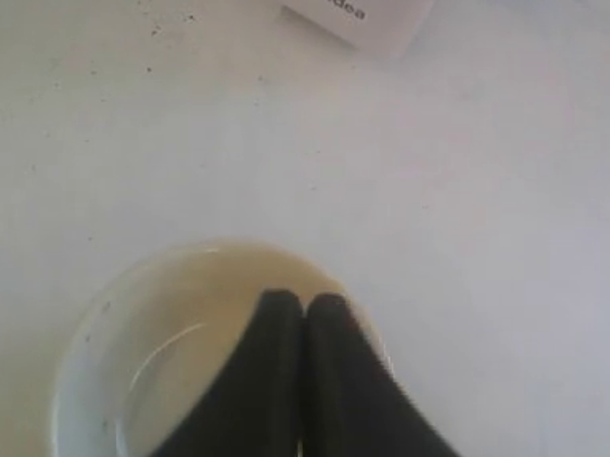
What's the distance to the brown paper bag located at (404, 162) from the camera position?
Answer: no brown paper bag in this image
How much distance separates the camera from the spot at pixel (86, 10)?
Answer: about 41.4cm
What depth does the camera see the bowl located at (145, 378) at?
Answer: about 34.2cm
